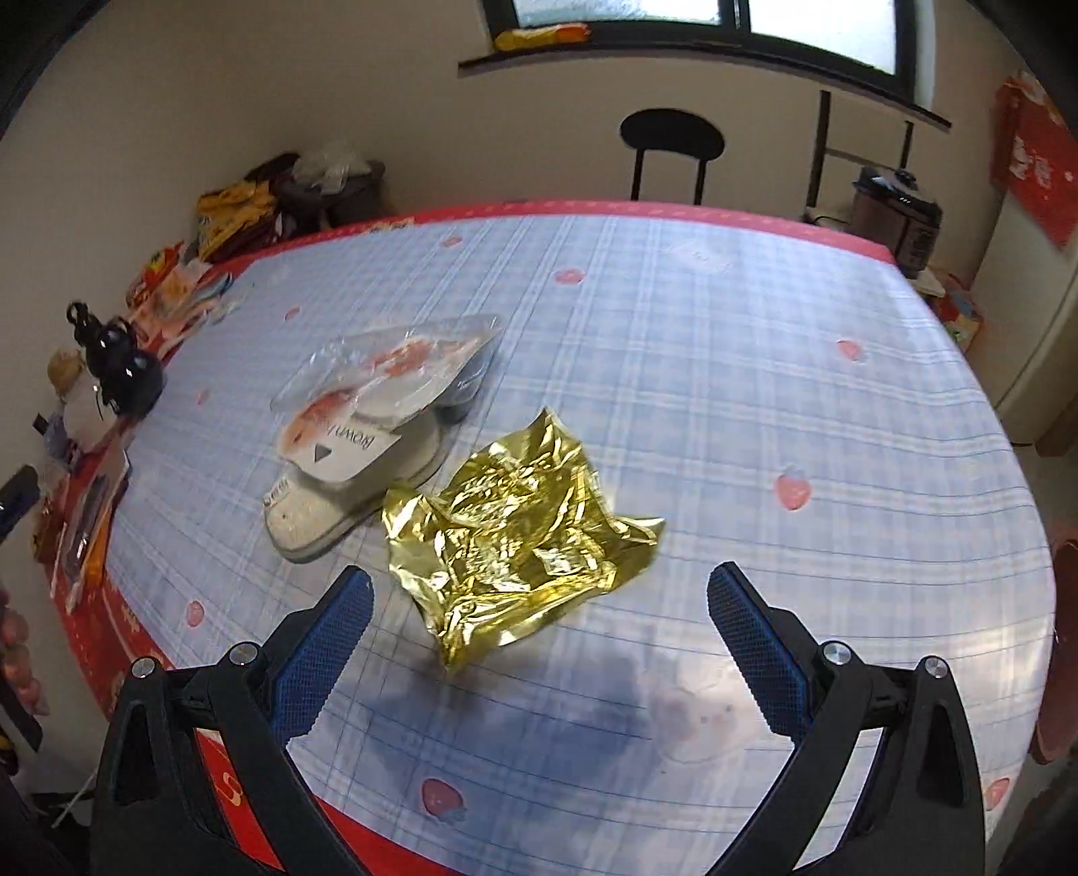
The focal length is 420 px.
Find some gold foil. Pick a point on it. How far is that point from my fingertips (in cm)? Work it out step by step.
Where the fingertips would meet: pixel (540, 563), depth ≈ 12.9 cm
Gold foil: pixel (512, 538), depth ≈ 22.1 cm
Forward = object depth - fingertip depth = 22.1 - 12.9 = 9.2 cm
Right of the fingertips ≈ -1.4 cm
Down from the fingertips ≈ 1.2 cm
Straight-line distance = sqrt(forward^2 + right^2 + down^2) = sqrt(9.2^2 + (-1.4)^2 + 1.2^2) = 9.4 cm
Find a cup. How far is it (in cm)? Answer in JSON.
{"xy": [464, 391], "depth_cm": 26.7}
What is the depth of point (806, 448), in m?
0.235
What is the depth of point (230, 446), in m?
0.336
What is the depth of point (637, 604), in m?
0.207
